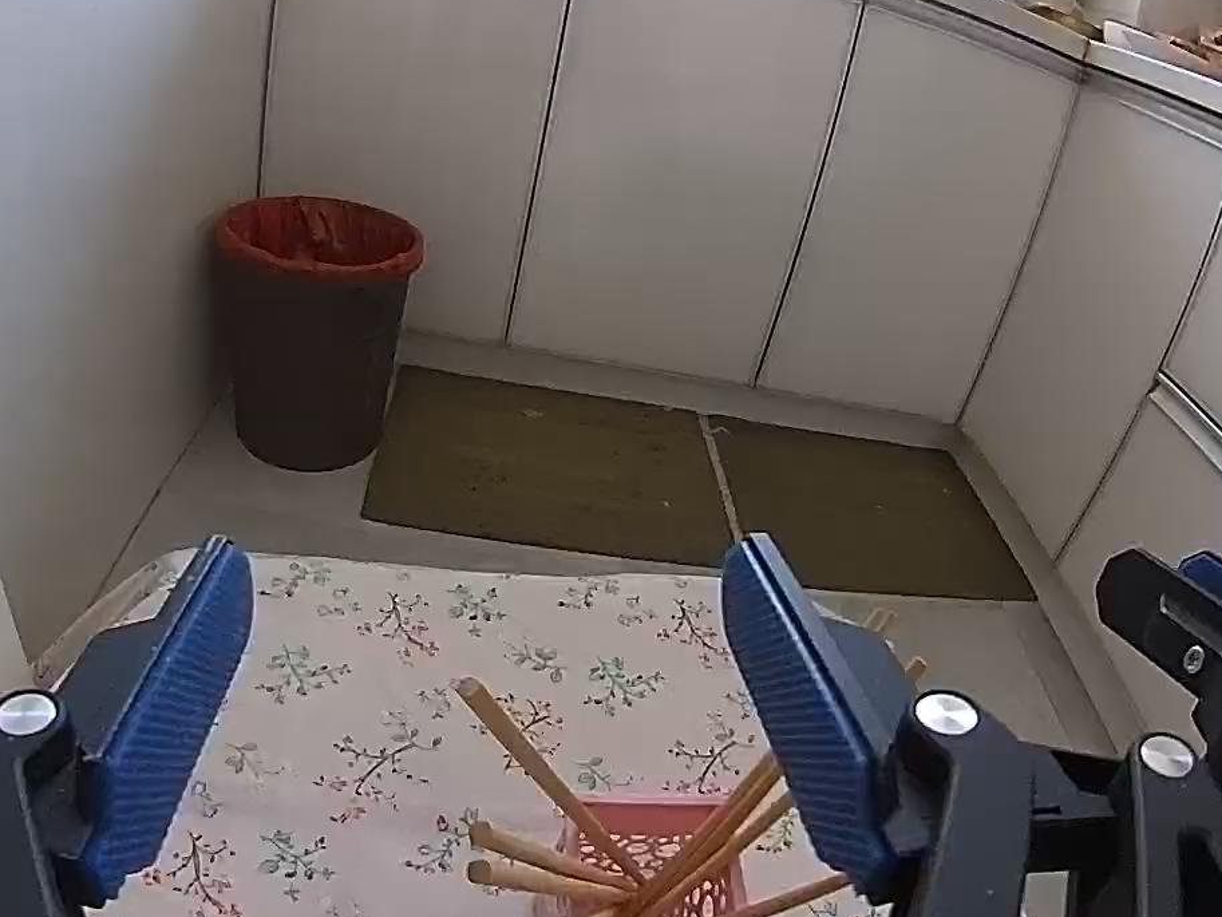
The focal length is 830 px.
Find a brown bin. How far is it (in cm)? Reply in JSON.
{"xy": [316, 334], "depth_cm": 96.0}
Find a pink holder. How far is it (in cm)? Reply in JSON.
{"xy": [648, 909], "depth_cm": 30.3}
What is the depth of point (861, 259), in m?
1.161
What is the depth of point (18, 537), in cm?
61.9
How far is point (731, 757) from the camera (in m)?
0.457
